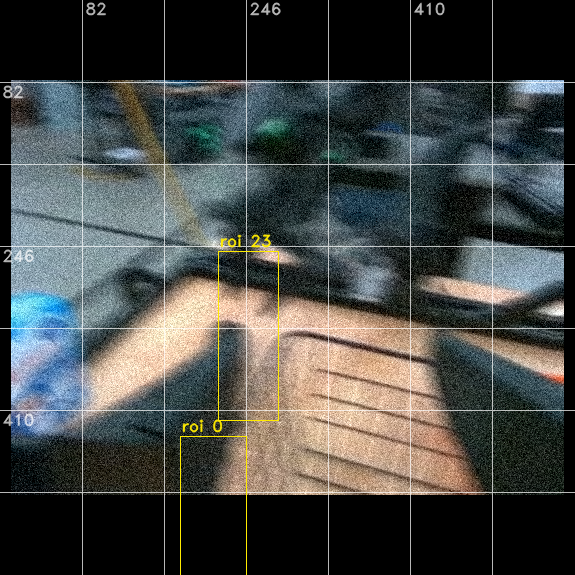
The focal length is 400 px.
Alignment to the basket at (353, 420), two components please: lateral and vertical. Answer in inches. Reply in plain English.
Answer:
Go 1.8 inches right and 9.5 inches down.
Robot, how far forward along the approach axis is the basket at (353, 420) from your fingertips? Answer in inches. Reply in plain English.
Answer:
Looks like 10.2 inches.
